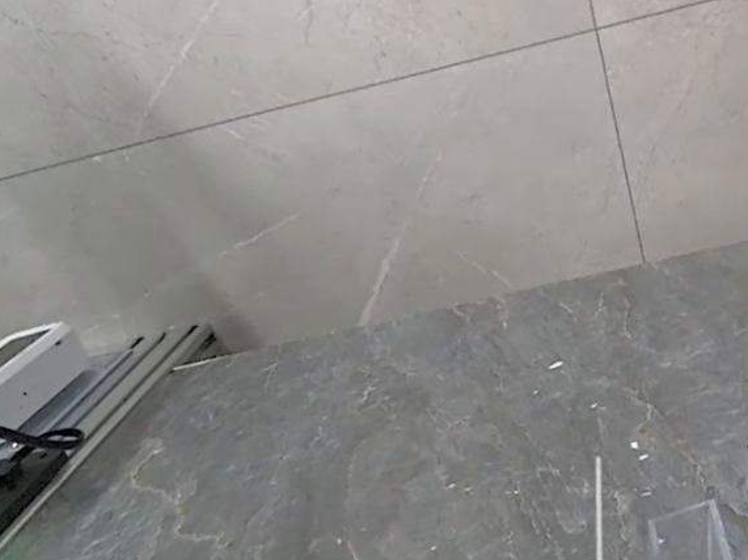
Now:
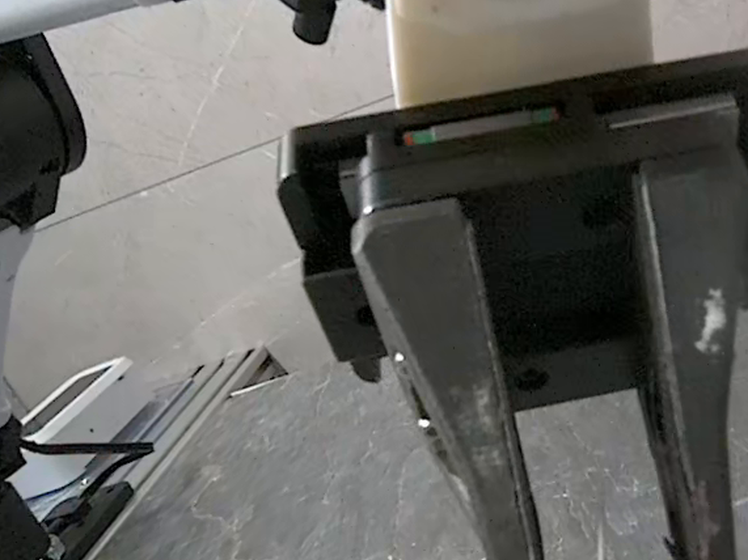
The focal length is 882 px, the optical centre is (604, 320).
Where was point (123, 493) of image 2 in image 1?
[58, 459]
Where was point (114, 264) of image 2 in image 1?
[58, 227]
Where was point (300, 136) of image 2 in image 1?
moved
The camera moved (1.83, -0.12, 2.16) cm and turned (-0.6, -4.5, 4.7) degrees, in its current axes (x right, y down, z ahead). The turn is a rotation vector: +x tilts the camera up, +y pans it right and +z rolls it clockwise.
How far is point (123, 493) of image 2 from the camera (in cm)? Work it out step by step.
In image 1: (58, 459)
Lens distortion: small, but non-square pixels can throw off triangulation
Depth ≈ 68.5 cm
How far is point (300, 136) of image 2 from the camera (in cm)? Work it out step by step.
In image 1: it moved, so can't triangulate
Depth ≈ 18.0 cm
